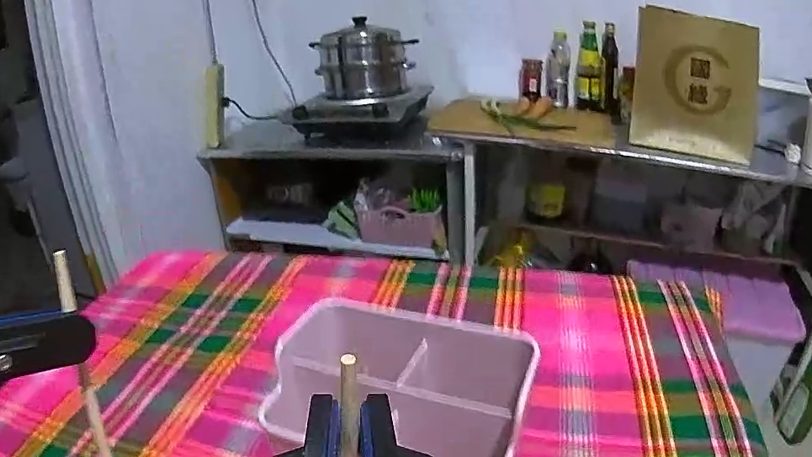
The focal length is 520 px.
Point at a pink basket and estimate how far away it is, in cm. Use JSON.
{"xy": [395, 227], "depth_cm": 130.9}
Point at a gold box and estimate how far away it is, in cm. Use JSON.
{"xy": [694, 102], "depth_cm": 86.2}
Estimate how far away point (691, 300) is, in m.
0.52
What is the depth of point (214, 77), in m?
1.33
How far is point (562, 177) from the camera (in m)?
1.38
